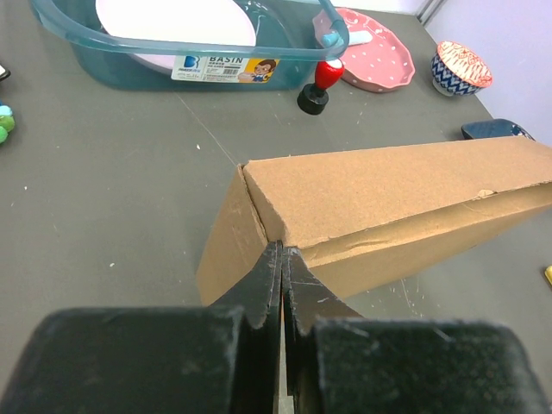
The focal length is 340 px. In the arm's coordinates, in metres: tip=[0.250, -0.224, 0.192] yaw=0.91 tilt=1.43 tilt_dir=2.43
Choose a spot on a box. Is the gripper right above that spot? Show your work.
Box: at (373, 216)
Spot straight below the gripper: (282, 251)
Offset right in the image: about 0.042 m
Offset up in the image: about 0.020 m
Image right, in the arm's axes = (cos(yaw), sin(yaw)) = (cos(0.91), sin(0.91)) = (0.614, 0.790)
Image up, in the arm's axes = (-sin(yaw), cos(yaw)) = (-0.790, 0.614)
Move = offset right * image right + offset up * image up = 0.042 * (0.614, 0.790) + 0.020 * (-0.790, 0.614) = (0.010, 0.045) m
Goal = tip + move = (0.250, -0.224) + (0.010, 0.045) = (0.260, -0.179) m
Distance to move = sqrt(0.010^2 + 0.045^2) = 0.046 m
Lined up (within 0.02 m)? 0.046 >= 0.02, so no
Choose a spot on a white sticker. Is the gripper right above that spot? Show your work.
White sticker: at (191, 68)
Spot straight below the gripper: (282, 251)
Offset right in the image: about -0.064 m
Offset up in the image: about 0.265 m
Image right, in the arm's axes = (cos(yaw), sin(yaw)) = (cos(0.91), sin(0.91)) = (0.614, 0.790)
Image up, in the arm's axes = (-sin(yaw), cos(yaw)) = (-0.790, 0.614)
Move = offset right * image right + offset up * image up = -0.064 * (0.614, 0.790) + 0.265 * (-0.790, 0.614) = (-0.249, 0.112) m
Goal = tip + move = (0.250, -0.224) + (-0.249, 0.112) = (0.001, -0.112) m
Distance to move = sqrt((-0.249)^2 + 0.112^2) = 0.273 m
Lined up (within 0.02 m)? 0.273 >= 0.02, so no
